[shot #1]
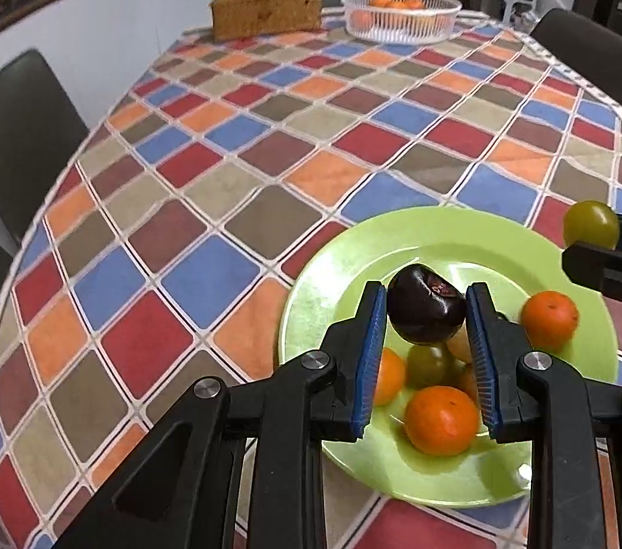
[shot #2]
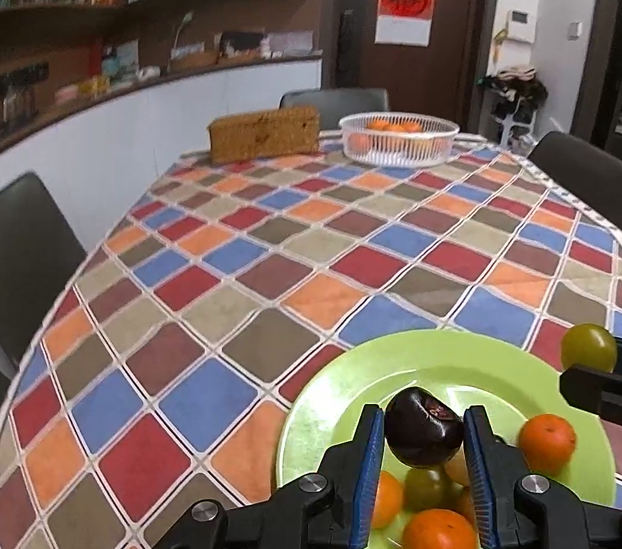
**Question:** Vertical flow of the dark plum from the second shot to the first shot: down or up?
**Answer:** up

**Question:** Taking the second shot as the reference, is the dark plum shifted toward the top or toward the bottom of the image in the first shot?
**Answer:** toward the top

